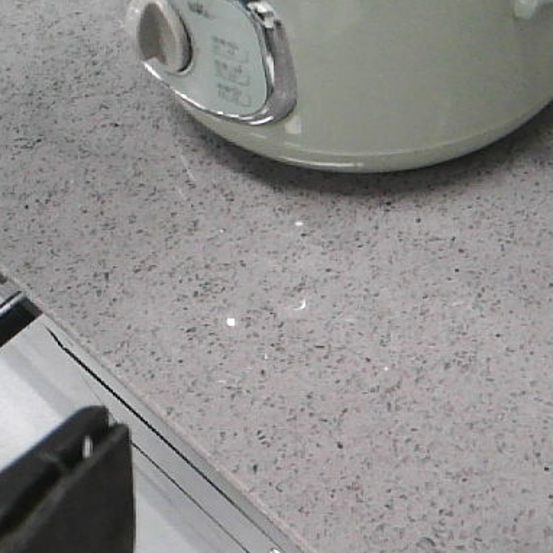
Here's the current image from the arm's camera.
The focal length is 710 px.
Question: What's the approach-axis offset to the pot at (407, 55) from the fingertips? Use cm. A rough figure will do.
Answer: 20

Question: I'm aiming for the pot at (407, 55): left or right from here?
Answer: right

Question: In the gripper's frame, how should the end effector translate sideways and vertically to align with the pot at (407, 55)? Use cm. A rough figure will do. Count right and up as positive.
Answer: [3, 5]

